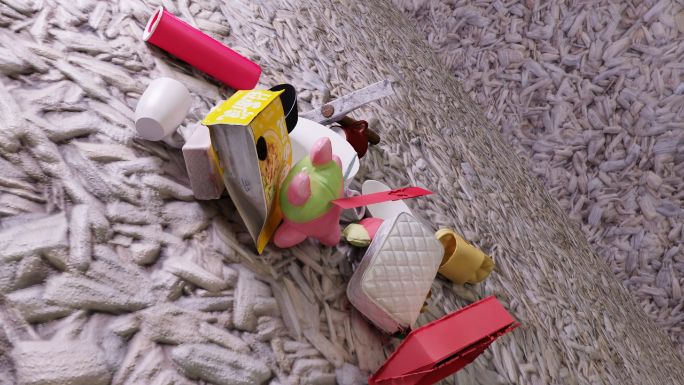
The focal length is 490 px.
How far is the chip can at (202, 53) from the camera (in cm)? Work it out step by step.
Edges: (147, 21), (255, 86)
Physical size across the line of sight ≈ 24.6 cm
Apparent size = sqrt((255 - 147)^2 + (86 - 21)^2) = 126 px
Depth = focal length * physical size / apparent size = 490 * 24.6 / 126 = 95.7 cm
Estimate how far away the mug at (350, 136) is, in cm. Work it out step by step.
Edges: (330, 128), (367, 128)
Physical size across the line of sight ≈ 8.7 cm
Apparent size = 367 - 330 = 37 px
Depth = focal length * physical size / apparent size = 490 * 8.7 / 37 = 115.2 cm
